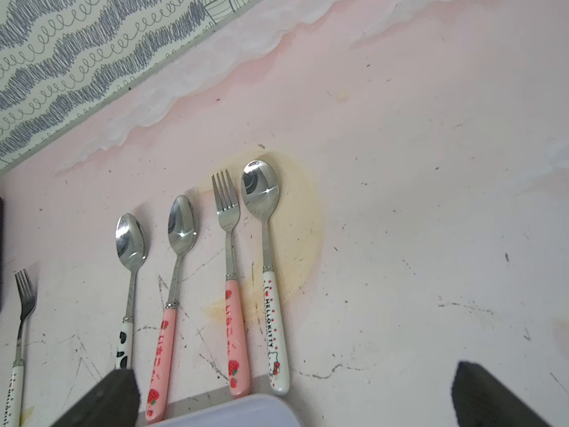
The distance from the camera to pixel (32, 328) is 40 cm.
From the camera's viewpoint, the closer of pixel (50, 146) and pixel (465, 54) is pixel (465, 54).
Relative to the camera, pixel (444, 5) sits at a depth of 30 cm.
